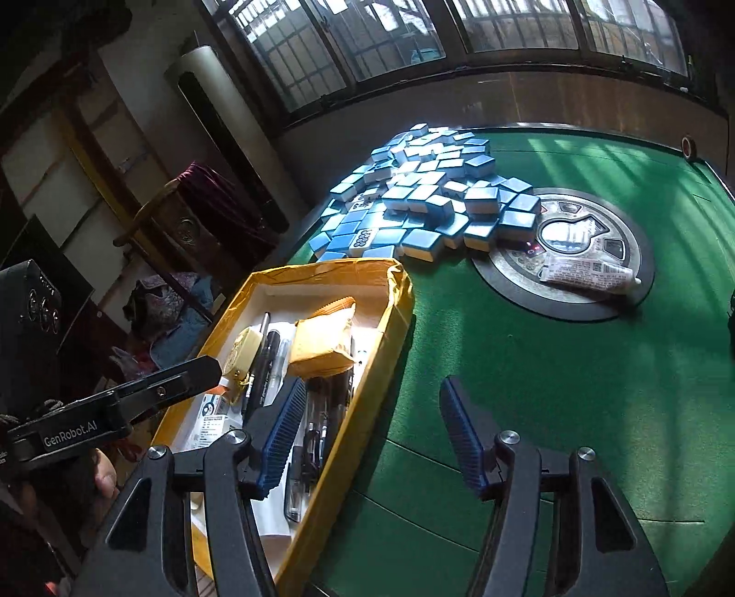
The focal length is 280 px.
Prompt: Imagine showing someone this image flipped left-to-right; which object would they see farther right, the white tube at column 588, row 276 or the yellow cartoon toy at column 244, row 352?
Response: the yellow cartoon toy

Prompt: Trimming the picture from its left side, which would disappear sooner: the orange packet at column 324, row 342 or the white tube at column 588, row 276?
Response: the orange packet

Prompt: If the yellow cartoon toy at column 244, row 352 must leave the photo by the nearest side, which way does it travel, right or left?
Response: left

